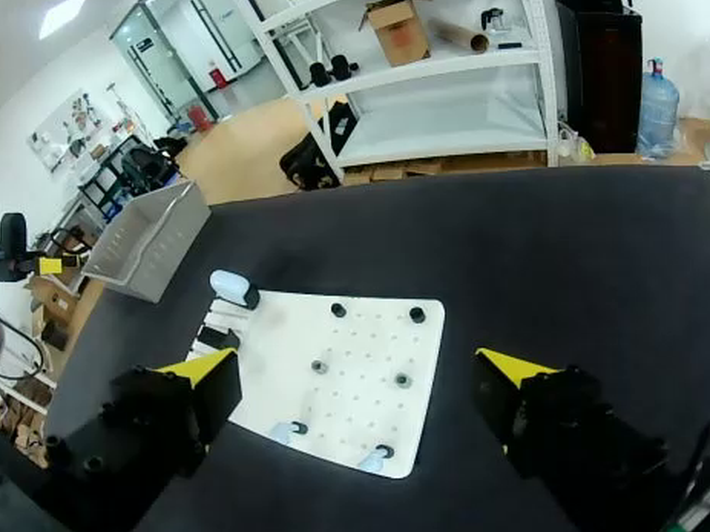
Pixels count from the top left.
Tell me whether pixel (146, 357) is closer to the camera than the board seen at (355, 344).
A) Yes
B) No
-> B)
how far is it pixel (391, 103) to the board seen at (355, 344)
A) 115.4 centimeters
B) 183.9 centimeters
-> B)
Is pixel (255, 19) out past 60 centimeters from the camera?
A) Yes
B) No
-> A)
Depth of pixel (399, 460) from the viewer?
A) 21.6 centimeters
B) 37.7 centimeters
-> A)
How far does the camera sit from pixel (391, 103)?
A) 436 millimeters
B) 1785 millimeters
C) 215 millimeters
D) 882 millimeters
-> B)
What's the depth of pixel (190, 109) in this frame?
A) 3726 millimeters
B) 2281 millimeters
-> A)
